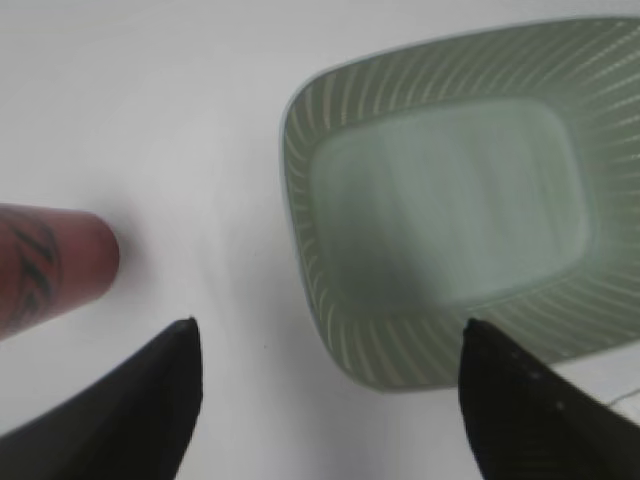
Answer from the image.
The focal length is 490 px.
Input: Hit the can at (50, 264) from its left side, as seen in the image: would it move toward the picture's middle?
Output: Yes.
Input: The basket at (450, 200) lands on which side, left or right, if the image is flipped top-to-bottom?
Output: Right.
